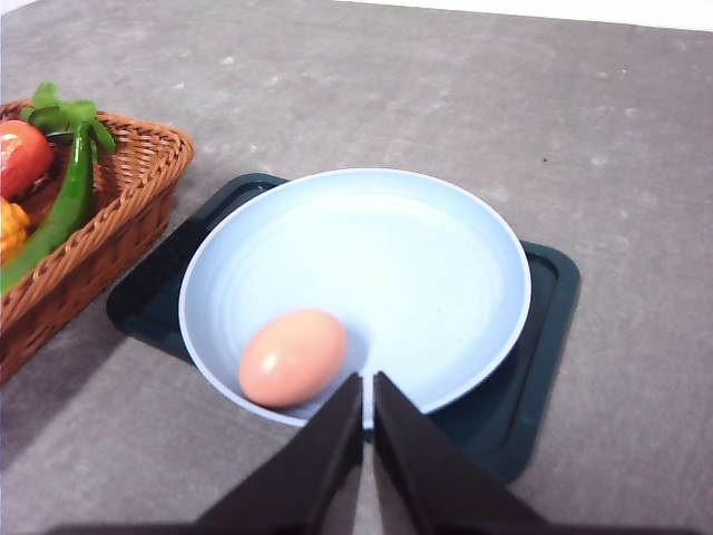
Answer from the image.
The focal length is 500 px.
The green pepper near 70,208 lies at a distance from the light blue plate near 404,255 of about 22.8 cm.
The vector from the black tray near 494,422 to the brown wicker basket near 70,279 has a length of 24.8 cm.
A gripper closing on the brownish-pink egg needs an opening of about 4.2 cm.
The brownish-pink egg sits 24.0 cm from the camera.
